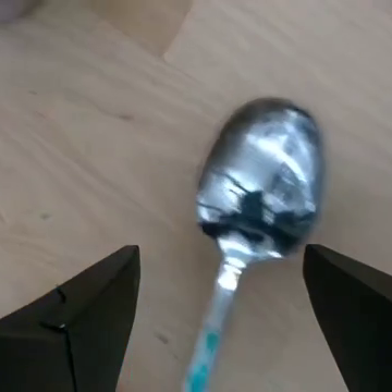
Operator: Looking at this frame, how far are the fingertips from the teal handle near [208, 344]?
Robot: Around 0.035 m, I'd say.
